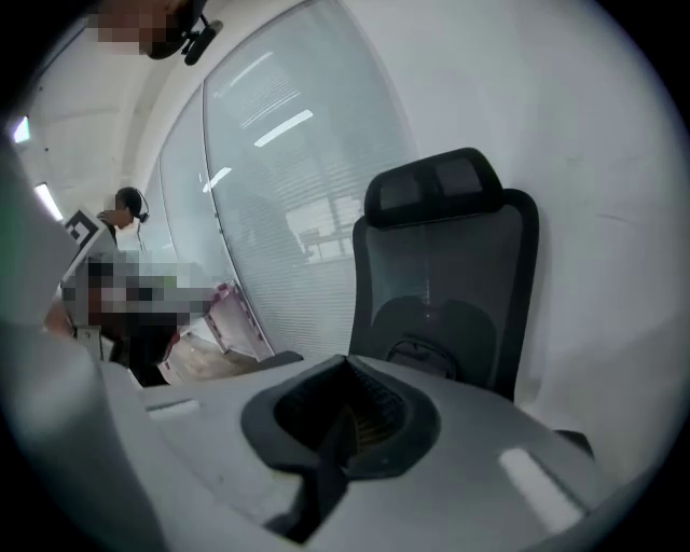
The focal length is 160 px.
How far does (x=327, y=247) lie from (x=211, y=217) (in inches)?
32.97

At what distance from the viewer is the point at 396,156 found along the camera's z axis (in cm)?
47.3

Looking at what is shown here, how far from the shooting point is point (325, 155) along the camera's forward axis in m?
0.54

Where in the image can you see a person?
(109, 292)

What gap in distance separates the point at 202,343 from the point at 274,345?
150.0 centimetres

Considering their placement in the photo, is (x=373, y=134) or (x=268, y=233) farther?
(x=268, y=233)

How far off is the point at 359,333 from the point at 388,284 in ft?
0.59

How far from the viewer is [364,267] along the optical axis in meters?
0.52

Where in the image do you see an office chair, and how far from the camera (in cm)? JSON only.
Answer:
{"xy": [431, 325], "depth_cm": 36.6}

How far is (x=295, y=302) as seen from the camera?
0.82 meters

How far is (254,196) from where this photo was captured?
27.33 inches

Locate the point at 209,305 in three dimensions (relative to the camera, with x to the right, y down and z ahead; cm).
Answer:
(-81.0, 19.1, 79.5)

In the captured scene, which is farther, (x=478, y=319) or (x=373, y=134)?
(x=373, y=134)

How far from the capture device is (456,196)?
33.0 cm

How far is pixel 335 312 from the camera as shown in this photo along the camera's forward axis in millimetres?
756

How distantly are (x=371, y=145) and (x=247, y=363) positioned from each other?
1.70 metres

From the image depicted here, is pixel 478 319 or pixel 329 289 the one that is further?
pixel 329 289

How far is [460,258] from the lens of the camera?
0.34m

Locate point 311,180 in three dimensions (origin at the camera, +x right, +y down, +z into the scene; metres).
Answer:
(-0.138, -0.371, 0.590)
